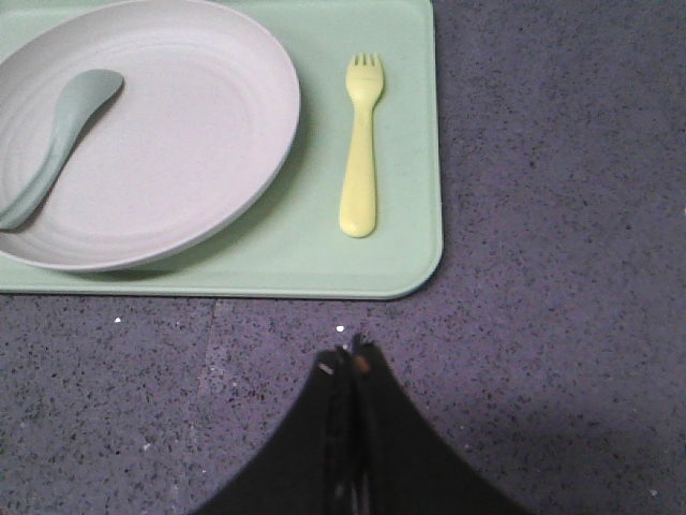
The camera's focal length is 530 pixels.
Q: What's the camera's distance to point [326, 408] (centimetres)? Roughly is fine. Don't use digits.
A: nine centimetres
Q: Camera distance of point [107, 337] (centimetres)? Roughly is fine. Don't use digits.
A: thirty centimetres
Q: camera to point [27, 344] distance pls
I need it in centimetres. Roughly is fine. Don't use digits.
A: thirty centimetres
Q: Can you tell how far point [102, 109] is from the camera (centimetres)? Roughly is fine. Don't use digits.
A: thirty-eight centimetres
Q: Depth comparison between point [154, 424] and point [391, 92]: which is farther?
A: point [391, 92]
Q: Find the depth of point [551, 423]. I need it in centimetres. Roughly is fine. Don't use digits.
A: twenty-six centimetres
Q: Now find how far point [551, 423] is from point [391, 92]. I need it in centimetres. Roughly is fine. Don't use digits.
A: twenty-three centimetres
